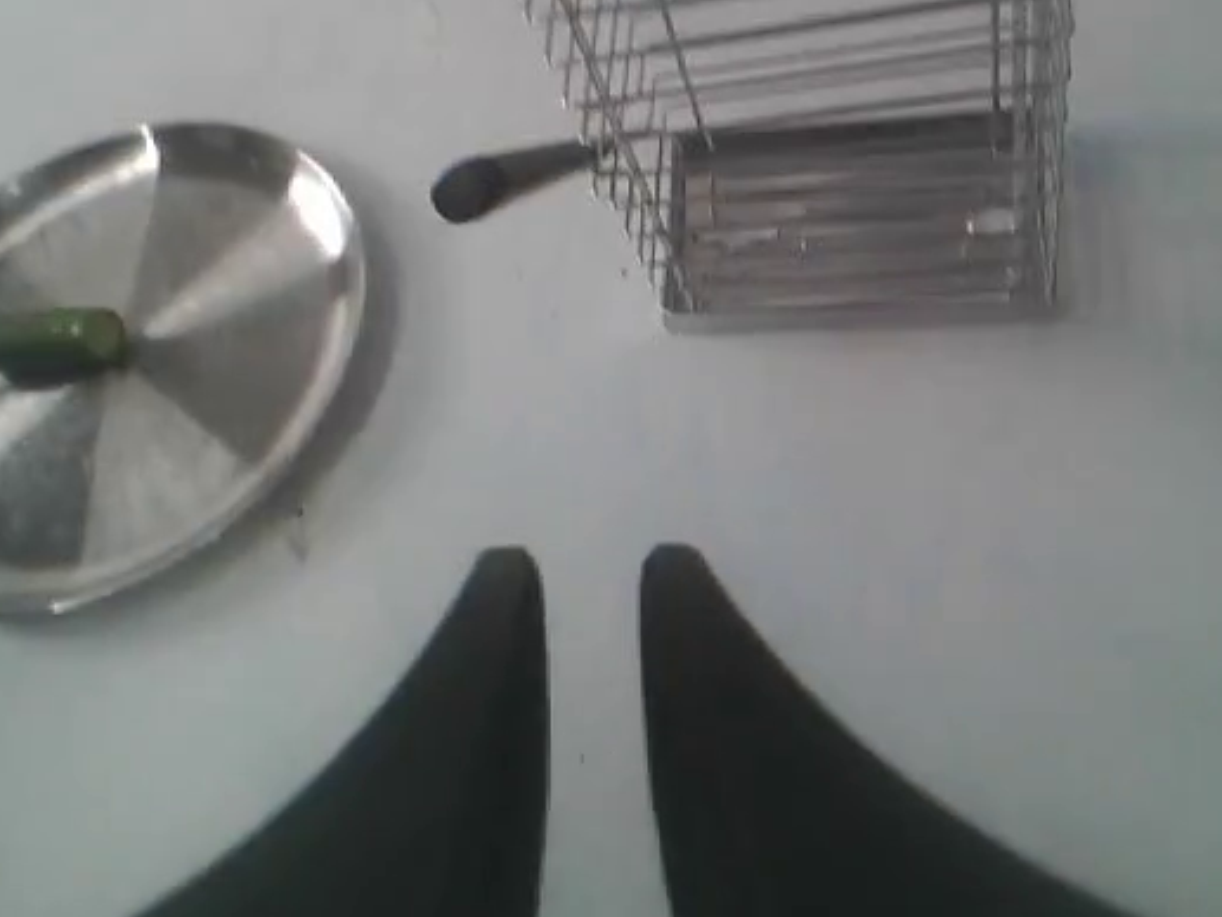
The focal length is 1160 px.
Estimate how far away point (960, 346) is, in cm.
45.4
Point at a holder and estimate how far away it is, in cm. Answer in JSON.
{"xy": [826, 90], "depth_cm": 54.2}
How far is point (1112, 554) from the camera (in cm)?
39.8
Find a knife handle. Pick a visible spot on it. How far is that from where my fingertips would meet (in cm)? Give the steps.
Where the fingertips would meet: pixel (557, 655), depth ≈ 12.0 cm
Knife handle: pixel (507, 180), depth ≈ 55.4 cm
Ahead = object depth − fingertip depth = 55.4 − 12.0 = 43.4 cm
Right of the fingertips ≈ -2.6 cm
Down from the fingertips ≈ -11.1 cm
Straight-line distance = √(ahead² + right² + down²) = √(43.4² + (-2.6)² + (-11.1)²) = 44.9 cm
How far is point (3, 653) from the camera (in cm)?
47.4
